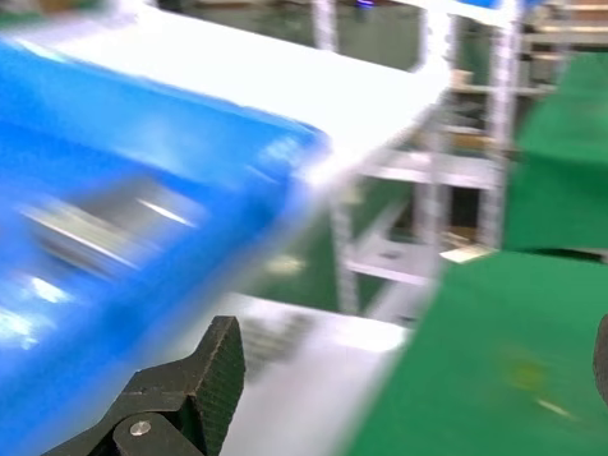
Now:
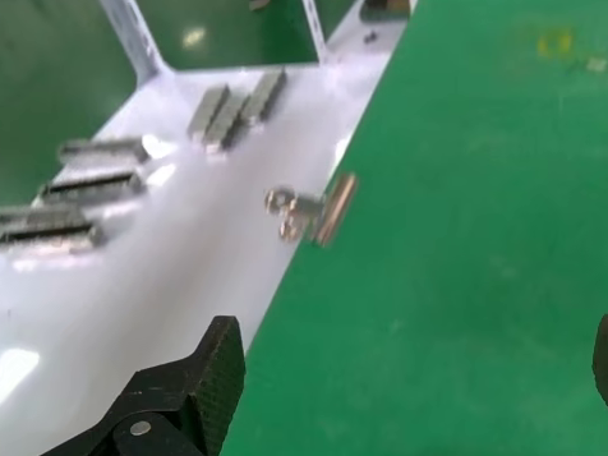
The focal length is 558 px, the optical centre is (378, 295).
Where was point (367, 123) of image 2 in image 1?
[364, 423]
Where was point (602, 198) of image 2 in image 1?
out of view
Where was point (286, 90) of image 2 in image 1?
[311, 334]
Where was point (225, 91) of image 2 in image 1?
[255, 326]
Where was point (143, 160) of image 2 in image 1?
hidden
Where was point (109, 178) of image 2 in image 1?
hidden
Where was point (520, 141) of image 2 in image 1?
out of view
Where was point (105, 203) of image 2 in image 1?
hidden
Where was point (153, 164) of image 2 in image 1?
hidden
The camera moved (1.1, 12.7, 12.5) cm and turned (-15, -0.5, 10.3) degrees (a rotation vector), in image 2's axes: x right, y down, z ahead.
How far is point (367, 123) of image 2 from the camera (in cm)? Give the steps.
Match in image 1: (364, 423)
Lens distortion: small
Corrected for the turn = (364, 423) rotated by (15, 0.5, -10.3) degrees = (379, 275)
Parallax in y = 275 − 123 = 152 px
Pixels from centre = 275 − 295 = -20 px
Depth = (focal length × move down − pixels from centre × move ahead) ÷ parallax = (558 × 12.7 − (-20) × 12.5) ÷ 152 = (7086.6 − (-250)) ÷ 152 = 7336.6 ÷ 152 = 48.3 cm
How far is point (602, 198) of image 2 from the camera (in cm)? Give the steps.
Match in image 1: out of view, so can't triangulate
Estimated depth ≈ 37.4 cm
